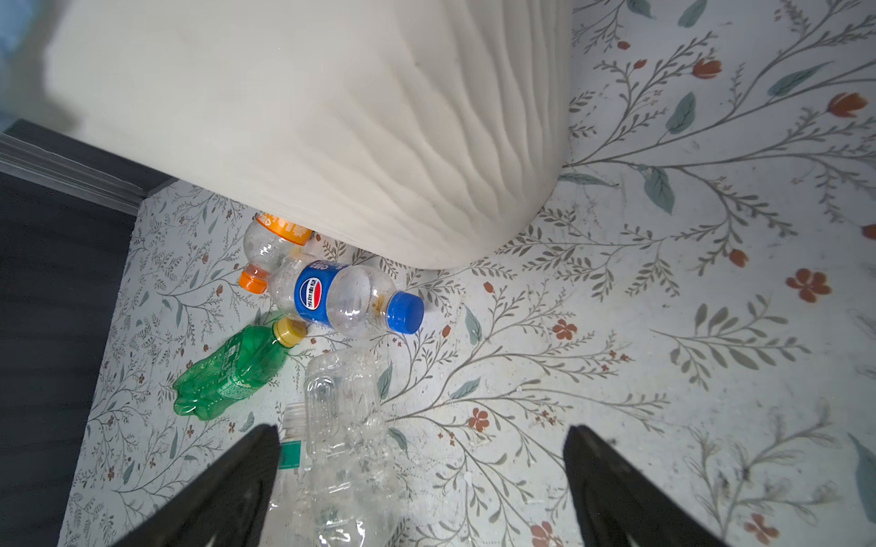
1. In this image, how far are the gripper's fingertips from the orange cap near (253, 283) in cm? Number only.
31.0
2. What forward distance along the approach axis separates the fingertips from the blue-capped bottle near (345, 297) in cm? Number only.
15.1
3. Camera distance of the green bottle near (226, 377) in cm? Number only.
31.3
4. What's the left-right separation from the fingertips to the blue-capped bottle near (345, 297) in cm? Number only. Use signs: + is right.
-6.0
5. Is the green bottle near (226, 377) left or right of the gripper, and by how much in cm? Number only. Positive means right.
-19.6
